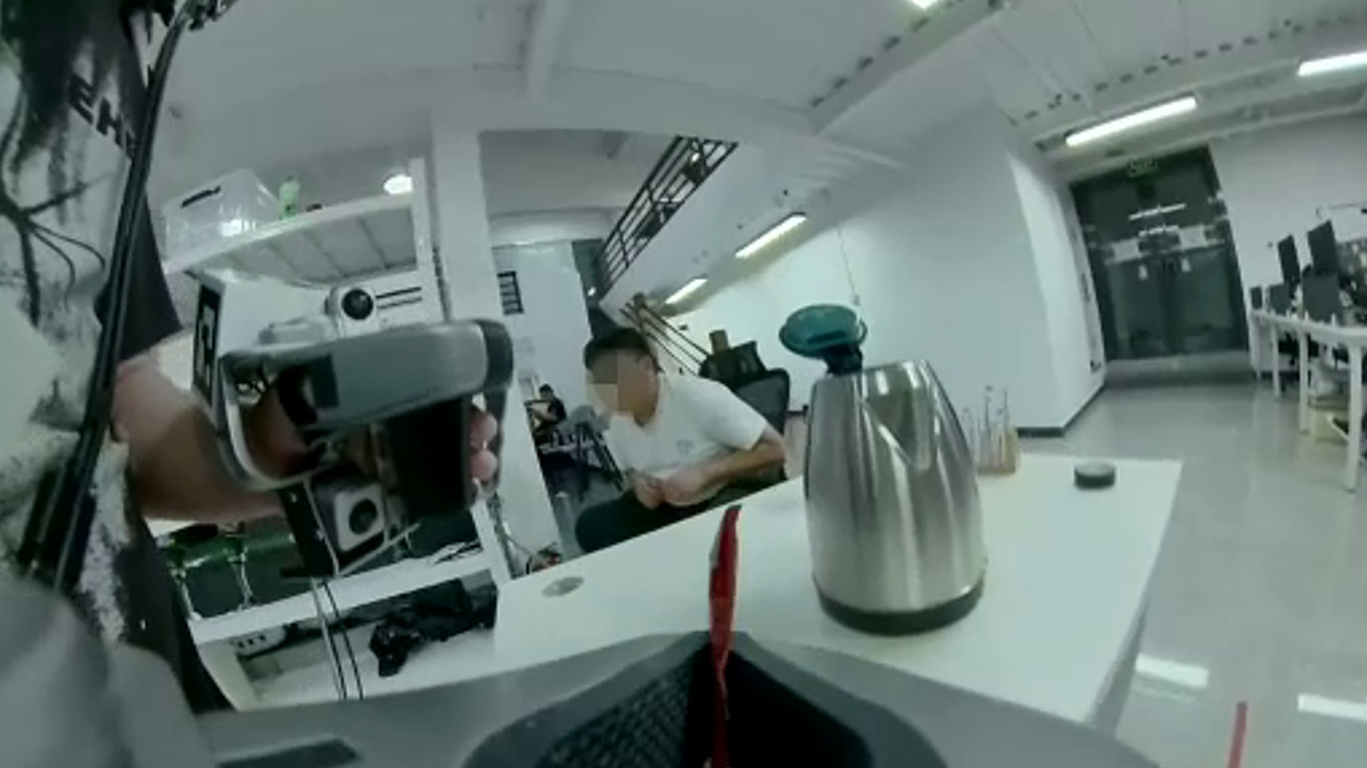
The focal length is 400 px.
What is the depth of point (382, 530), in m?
0.172
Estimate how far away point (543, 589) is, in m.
0.521
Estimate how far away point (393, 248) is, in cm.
133.2
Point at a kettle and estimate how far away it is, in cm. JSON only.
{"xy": [887, 476], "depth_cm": 27.8}
